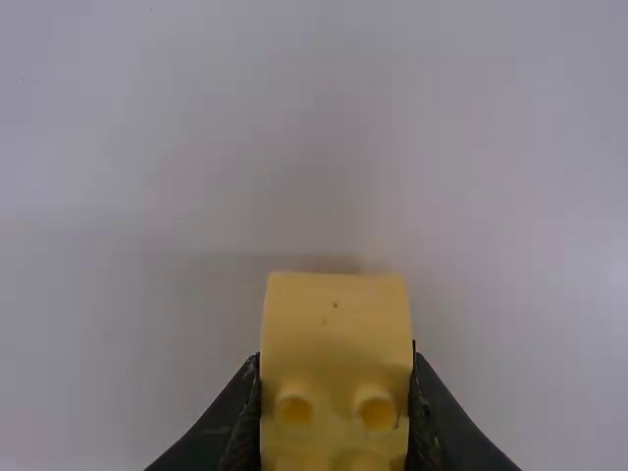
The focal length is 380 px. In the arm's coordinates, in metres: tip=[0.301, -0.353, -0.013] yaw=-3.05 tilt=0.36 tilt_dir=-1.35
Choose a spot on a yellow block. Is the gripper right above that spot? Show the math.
Yellow block: pixel (336, 338)
Going straight down, the gripper lands at: (324, 378)
Gap right in the picture ≈ 0.003 m
Gap up in the picture ≈ 0.015 m
Picture right, in the arm's axes = (cos(yaw), sin(yaw)) = (cos(-3.05), sin(-3.05)) = (-0.996, -0.091)
Picture up, in the arm's axes = (-sin(yaw), cos(yaw)) = (0.091, -0.996)
Move = gap right × picture right + gap up × picture up = 0.003 × (-0.996, -0.091) + 0.015 × (0.091, -0.996) = (-0.002, -0.015) m
Target = tip + move = (0.301, -0.353) + (-0.002, -0.015) = (0.299, -0.368) m
Length of the move = √((-0.002)² + (-0.015)²) = 0.015 m
Lined up (within 0.02 m)? 0.015 < 0.02, so yes
